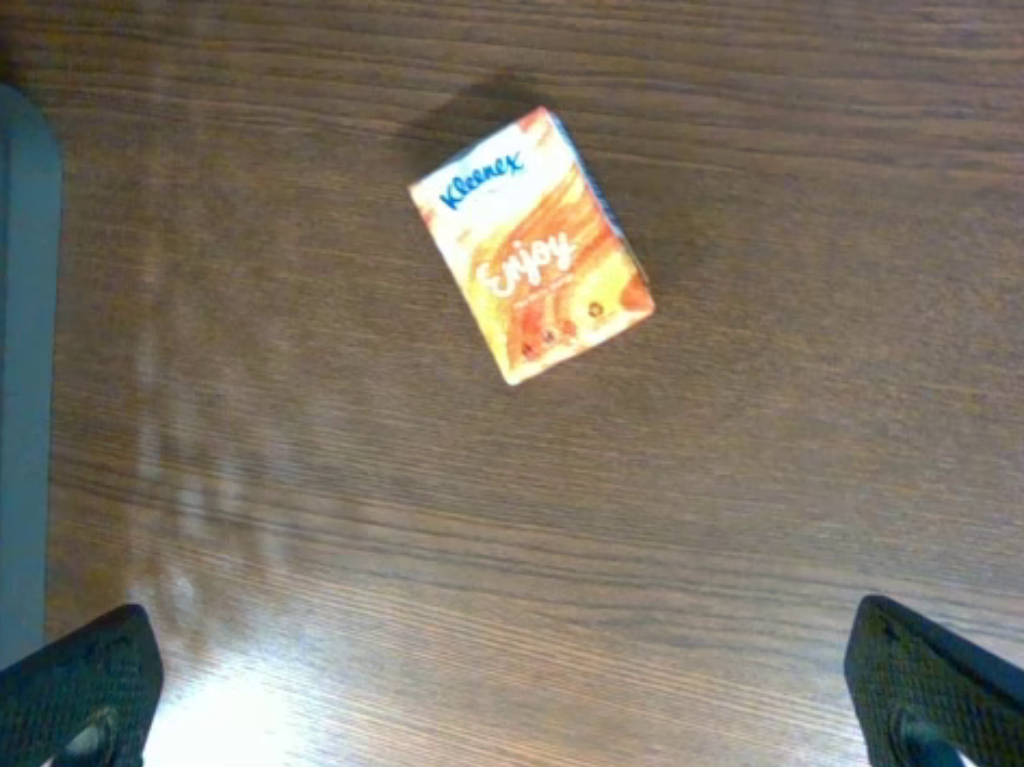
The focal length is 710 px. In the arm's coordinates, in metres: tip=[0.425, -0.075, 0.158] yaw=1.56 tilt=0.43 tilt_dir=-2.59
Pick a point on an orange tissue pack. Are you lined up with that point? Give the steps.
Orange tissue pack: pixel (533, 245)
Spot straight below the gripper: (614, 443)
Gap right in the picture ≈ -0.025 m
Gap up in the picture ≈ 0.067 m
Picture right, in the arm's axes = (cos(yaw), sin(yaw)) = (cos(1.56), sin(1.56)) = (0.011, 1.000)
Picture up, in the arm's axes = (-sin(yaw), cos(yaw)) = (-1.000, 0.011)
Move = gap right * picture right + gap up * picture up = -0.025 * (0.011, 1.000) + 0.067 * (-1.000, 0.011) = (-0.067, -0.024) m
Target = tip + move = (0.425, -0.075) + (-0.067, -0.024) = (0.358, -0.099) m
Distance to move = sqrt((-0.067)^2 + (-0.024)^2) = 0.071 m
Lined up (within 0.02 m)? 0.071 >= 0.02, so no
